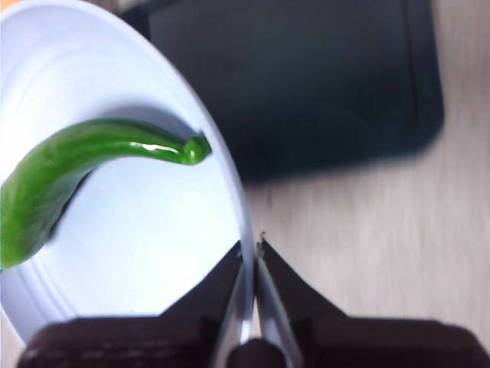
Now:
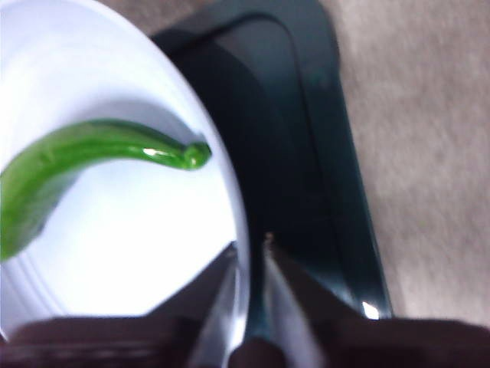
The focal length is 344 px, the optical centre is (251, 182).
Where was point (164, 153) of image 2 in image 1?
moved
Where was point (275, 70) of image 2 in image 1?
out of view
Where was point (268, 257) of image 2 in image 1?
on the gripper
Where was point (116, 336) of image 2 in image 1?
on the gripper
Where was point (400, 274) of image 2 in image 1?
[449, 58]
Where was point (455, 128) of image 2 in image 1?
out of view
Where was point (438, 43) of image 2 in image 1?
out of view
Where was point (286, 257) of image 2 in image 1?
on the gripper
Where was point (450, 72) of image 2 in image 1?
out of view
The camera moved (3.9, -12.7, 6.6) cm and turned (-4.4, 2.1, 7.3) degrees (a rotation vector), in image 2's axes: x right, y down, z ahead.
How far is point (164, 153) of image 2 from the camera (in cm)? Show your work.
Same point in image 1: it moved, so can't triangulate
Estimated depth: about 13.6 cm
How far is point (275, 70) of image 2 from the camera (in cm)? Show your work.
Same point in image 1: out of view, so can't triangulate
Estimated depth: about 12.5 cm
